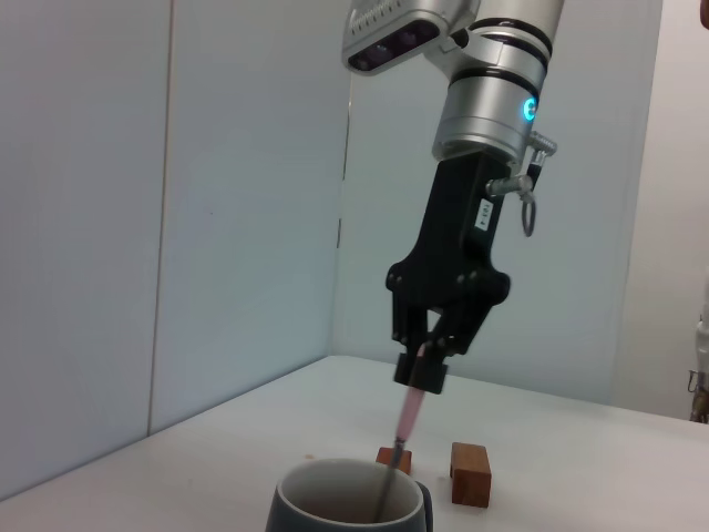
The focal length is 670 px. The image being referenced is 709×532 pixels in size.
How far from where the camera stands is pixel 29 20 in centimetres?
46.8

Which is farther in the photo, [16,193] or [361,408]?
[361,408]

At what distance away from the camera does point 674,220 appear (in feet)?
7.94

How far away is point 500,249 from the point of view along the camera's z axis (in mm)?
927

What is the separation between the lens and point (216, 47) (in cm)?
66.5

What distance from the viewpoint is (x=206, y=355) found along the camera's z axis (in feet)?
2.34

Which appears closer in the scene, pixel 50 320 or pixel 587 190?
pixel 50 320

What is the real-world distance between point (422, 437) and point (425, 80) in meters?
0.50

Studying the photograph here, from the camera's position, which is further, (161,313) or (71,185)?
(161,313)

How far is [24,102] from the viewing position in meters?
0.47

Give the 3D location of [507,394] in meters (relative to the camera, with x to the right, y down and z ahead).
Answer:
(0.207, 0.161, 0.870)

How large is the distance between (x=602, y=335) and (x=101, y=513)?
65.8cm

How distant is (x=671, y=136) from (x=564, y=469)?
2123 millimetres

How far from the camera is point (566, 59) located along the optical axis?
0.88 metres

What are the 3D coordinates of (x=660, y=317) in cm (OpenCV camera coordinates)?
(113.1, 17.7, 245.7)

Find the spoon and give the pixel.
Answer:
(409,419)

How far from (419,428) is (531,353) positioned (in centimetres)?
27.3

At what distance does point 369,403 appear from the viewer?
788 mm
